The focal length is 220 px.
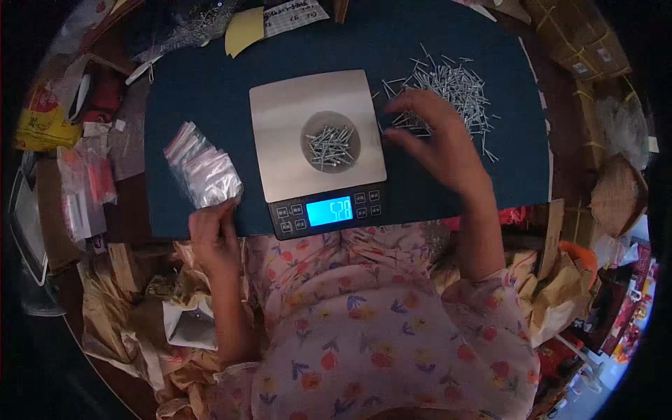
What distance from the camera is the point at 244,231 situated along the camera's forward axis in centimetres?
30.9

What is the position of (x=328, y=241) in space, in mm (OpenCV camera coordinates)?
(-15, 64, 417)

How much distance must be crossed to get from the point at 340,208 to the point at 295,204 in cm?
6.1

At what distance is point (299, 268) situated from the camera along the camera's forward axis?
1.215ft

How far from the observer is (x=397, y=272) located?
1.147ft

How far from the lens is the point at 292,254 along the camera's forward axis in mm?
373

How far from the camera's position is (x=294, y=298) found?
33.7 cm

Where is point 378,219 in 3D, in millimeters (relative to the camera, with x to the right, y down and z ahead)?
(60, 15, 303)

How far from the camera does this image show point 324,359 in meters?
0.206

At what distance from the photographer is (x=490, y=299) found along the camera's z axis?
0.718 ft

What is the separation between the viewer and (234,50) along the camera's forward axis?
0.808 ft

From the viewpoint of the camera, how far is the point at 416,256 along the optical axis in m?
0.373

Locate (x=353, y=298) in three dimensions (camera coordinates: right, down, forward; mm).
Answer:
(24, 130, 292)
